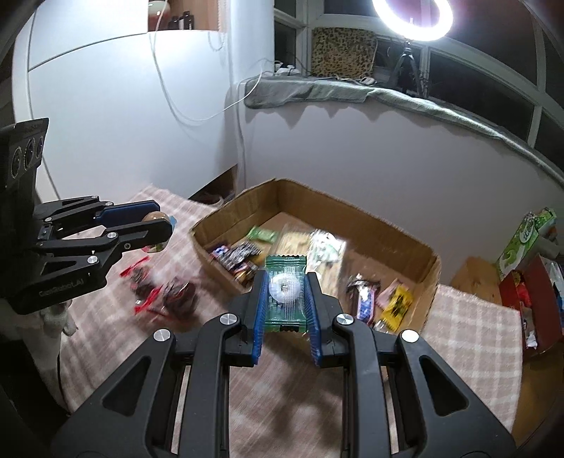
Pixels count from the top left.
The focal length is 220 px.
The camera is separated from pixel (301, 373) by 174 millimeters.
Checking pixel (391, 107) against pixel (406, 298), the farther from the camera turns out to be pixel (391, 107).
Along the camera's viewing axis, pixel (190, 284) is 232 millimeters out.
